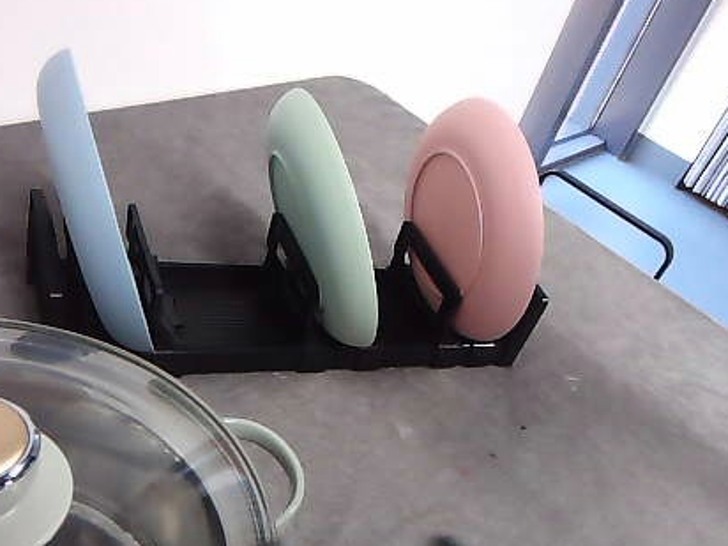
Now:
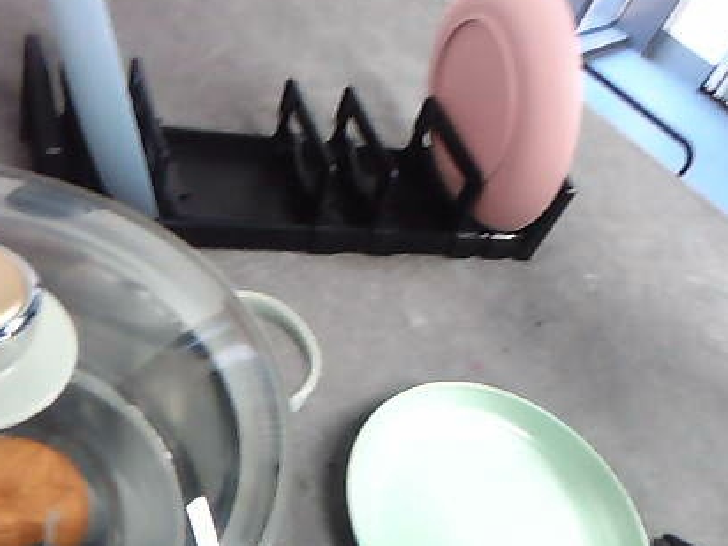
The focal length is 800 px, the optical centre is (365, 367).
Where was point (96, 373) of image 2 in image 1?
[94, 504]
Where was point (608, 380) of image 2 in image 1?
[595, 480]
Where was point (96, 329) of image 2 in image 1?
[93, 462]
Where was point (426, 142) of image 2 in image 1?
[407, 260]
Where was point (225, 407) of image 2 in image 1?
[215, 529]
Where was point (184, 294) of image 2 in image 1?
[175, 425]
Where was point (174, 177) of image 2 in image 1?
[169, 309]
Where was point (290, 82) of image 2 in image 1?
[276, 215]
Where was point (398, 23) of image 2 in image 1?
[377, 152]
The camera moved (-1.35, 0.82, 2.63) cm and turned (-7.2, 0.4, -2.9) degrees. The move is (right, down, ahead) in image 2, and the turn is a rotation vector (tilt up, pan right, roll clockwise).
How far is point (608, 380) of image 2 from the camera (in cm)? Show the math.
Same point in image 1: (595, 480)
Lens distortion: small
Without the rotation = (595, 480) rotated by (7.2, -0.4, 2.9) degrees = (583, 390)
Disparity in x = 583 − 608 = -25 px
Pixels from centre = 583 − 365 = 218 px
Depth = (focal length × move right − pixels from centre × move ahead) / disparity = (800 × (-1.35) − 218 × 2.63) / (-25) = (-1080 − 573.34) / (-25) = -1653.34 / (-25) = 66.1 cm
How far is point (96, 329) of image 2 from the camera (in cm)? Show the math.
Same point in image 1: (93, 462)
Lens distortion: small
Without the rotation = (93, 462) rotated by (7.2, -0.4, 2.9) degrees = (86, 347)
Disparity in y = 347 − 329 = 18 px
Pixels from centre = 347 − 367 = -20 px
Depth = (focal length × move down − pixels from centre × move ahead) / disparity = (800 × 0.82 − (-20) × 2.63) / 18 = (656 − (-52.6)) / 18 = 708.6 / 18 = 39.4 cm
